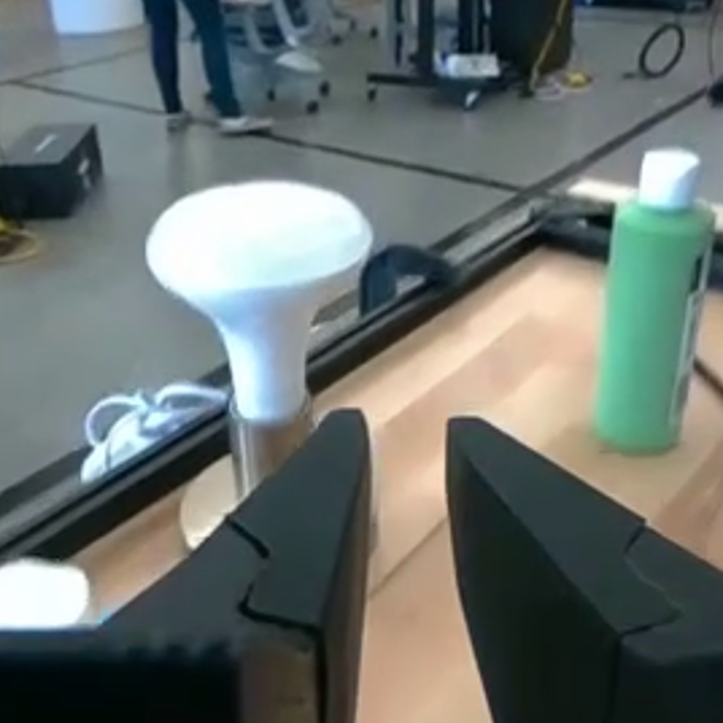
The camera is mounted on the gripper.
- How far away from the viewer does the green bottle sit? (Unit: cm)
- 42.8 cm.
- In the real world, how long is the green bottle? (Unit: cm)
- 16.6 cm.
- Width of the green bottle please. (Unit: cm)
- 4.5 cm.
